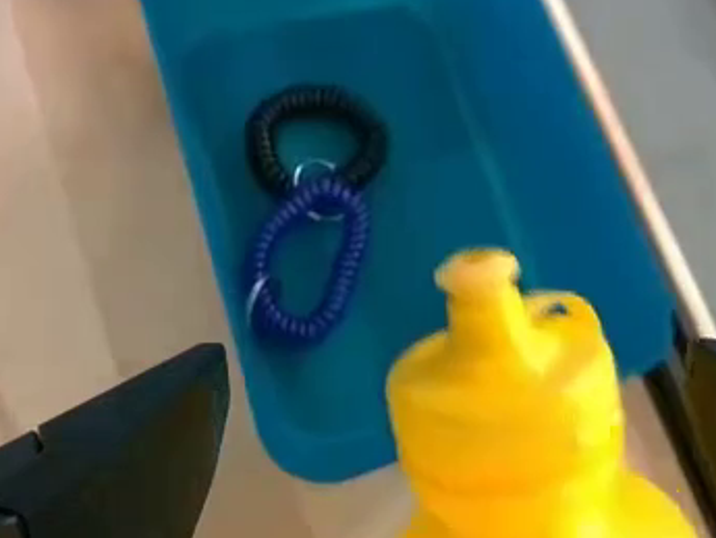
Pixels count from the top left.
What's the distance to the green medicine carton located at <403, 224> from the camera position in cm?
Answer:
I'd need a view that shows the green medicine carton, and this one doesn't.
From the viewpoint of this shot, is the spot at pixel <372, 466> under 40 cm away?
Answer:
yes
From this vantage point, how far off is the spot at pixel <530, 443> in cm?
Answer:
12.2 cm
Locate a yellow bottle and estimate the distance from the camera (cm).
Answer:
<511, 468>, 12.3 cm
